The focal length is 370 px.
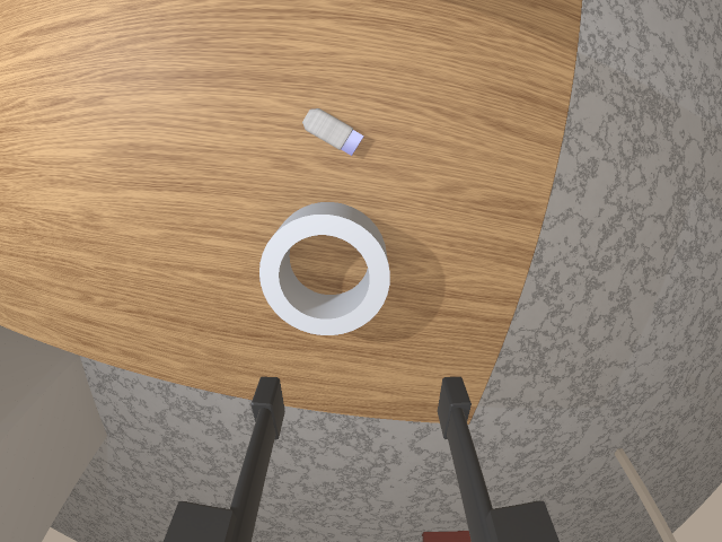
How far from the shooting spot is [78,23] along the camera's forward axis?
244 millimetres

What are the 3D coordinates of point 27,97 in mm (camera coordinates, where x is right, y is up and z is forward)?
(-396, 205, 270)

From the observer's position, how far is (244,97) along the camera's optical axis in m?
0.288

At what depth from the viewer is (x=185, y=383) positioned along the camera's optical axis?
410 mm

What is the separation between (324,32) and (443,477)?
6.349 feet

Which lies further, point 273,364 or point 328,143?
point 273,364

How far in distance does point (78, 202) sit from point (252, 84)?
24.2cm

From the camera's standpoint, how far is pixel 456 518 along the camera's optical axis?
6.035 ft

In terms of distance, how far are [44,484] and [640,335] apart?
2.845 metres

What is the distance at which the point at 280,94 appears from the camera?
0.945 ft

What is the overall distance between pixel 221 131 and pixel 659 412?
246.7cm

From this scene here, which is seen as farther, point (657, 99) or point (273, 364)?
point (657, 99)

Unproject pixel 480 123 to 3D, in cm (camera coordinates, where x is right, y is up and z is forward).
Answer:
(10.6, 13.1, 29.5)

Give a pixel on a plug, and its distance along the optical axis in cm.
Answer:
[332,130], 29.0 cm

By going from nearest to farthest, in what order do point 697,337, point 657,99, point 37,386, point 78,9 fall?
point 78,9, point 657,99, point 37,386, point 697,337

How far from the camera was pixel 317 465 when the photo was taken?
161.7 cm

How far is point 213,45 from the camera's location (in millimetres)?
268

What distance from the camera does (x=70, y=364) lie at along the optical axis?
1.332m
